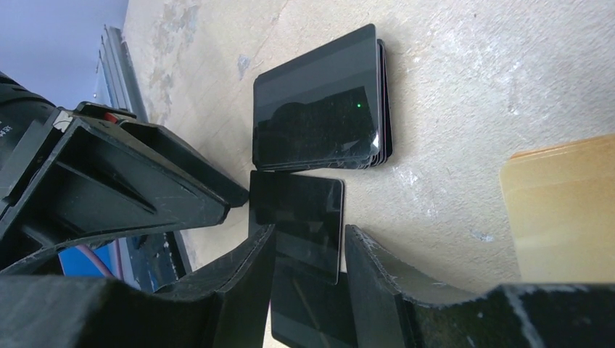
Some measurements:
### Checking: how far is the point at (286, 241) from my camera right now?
19 cm.

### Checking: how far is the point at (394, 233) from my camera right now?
14 cm.

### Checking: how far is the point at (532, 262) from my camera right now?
9 cm.

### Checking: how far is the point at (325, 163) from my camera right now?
15 cm.

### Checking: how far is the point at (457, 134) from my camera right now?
12 cm.

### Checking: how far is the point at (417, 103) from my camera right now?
13 cm.

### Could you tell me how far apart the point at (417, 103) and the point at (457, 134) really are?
2 cm.

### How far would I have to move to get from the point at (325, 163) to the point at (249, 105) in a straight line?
10 cm.

